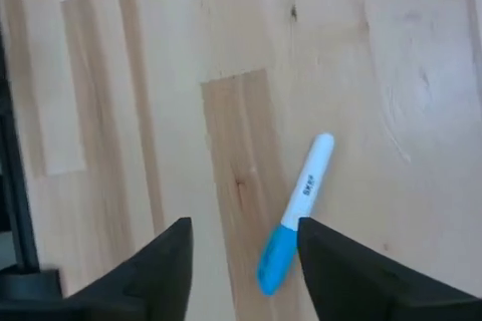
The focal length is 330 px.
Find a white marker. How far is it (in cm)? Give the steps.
Location: (280, 249)
Endpoints: (263, 292), (328, 134)
Size in pixels = sqrt((328 - 263)**2 + (292 - 134)**2) = 171 px
True size ~ 8.9 cm
Distance = focal length * true size / size in pixels = 330 * 8.9 / 171 = 17.2 cm
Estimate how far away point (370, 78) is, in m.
0.155
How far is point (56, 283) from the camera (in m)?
0.222
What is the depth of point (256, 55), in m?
0.172
